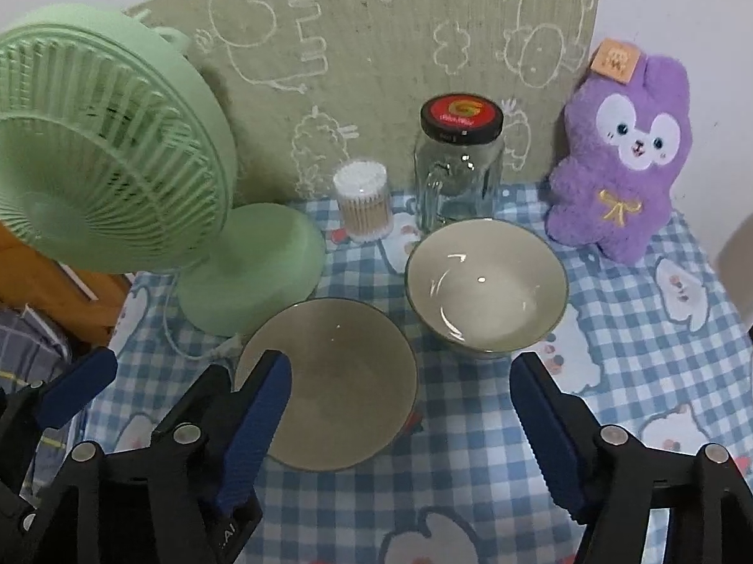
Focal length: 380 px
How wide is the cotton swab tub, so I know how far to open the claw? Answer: About 51 mm.
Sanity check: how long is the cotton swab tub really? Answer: About 84 mm.
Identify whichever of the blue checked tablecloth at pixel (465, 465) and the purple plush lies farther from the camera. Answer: The purple plush.
